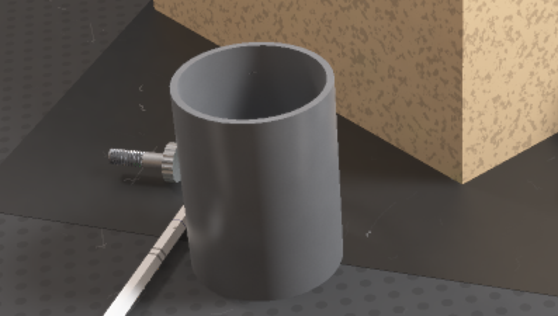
lens-to-mug located at column 259, row 169 distance ... 0.579 metres
lens-to-bolt located at column 151, row 160 distance ... 0.695 metres
lens-to-surface at column 308, row 191 distance ... 0.594 metres
